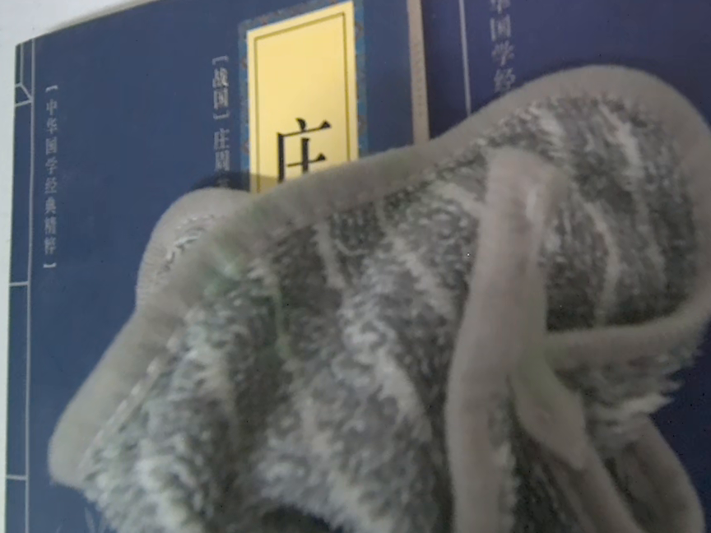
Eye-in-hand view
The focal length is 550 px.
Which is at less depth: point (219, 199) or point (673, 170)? point (673, 170)
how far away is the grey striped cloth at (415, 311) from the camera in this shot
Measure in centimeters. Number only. 8.0
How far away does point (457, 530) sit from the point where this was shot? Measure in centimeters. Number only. 7.2
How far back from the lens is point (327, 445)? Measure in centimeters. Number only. 7.9
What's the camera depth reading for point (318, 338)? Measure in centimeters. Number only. 8.4
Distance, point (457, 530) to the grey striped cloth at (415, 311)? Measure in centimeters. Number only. 2.6
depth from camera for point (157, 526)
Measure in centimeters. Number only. 8.3
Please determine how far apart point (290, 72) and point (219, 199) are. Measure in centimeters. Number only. 3.4
